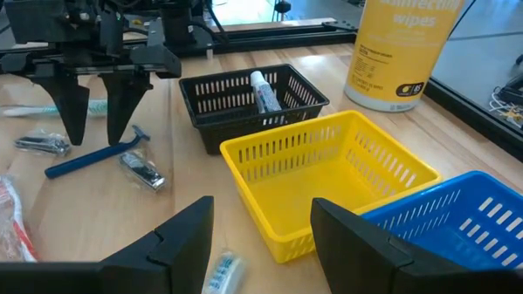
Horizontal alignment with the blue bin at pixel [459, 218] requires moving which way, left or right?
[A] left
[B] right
B

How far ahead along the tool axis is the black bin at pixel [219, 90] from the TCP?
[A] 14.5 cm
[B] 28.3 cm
B

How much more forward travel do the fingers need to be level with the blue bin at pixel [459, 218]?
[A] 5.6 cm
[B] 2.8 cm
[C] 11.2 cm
C

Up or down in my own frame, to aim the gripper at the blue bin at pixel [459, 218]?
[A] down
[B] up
A

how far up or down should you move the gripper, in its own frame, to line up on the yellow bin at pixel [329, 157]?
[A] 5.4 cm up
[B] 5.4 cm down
B

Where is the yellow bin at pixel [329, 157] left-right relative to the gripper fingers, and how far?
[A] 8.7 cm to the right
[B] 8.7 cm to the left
A

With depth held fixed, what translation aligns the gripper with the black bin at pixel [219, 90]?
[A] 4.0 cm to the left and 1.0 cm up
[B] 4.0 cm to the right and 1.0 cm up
A

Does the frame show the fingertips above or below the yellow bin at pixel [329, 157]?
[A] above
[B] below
B

